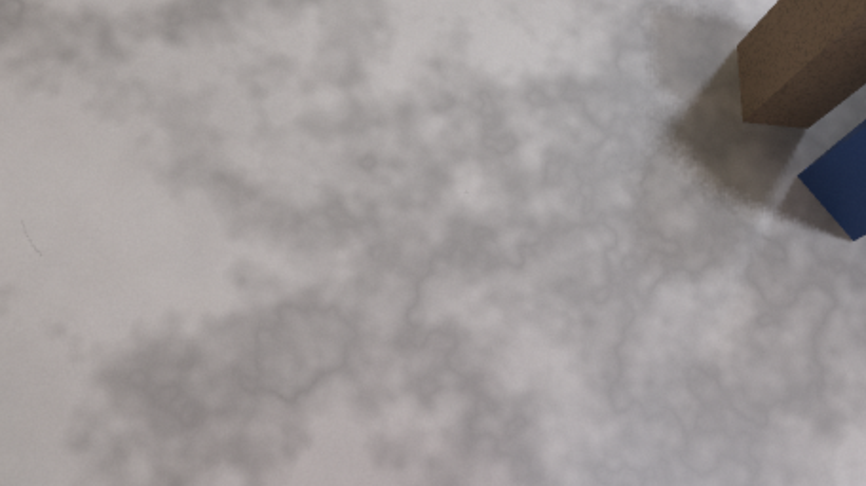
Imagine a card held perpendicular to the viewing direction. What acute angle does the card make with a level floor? 21 deg.
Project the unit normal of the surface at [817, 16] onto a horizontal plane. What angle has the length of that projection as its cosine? 0 deg.
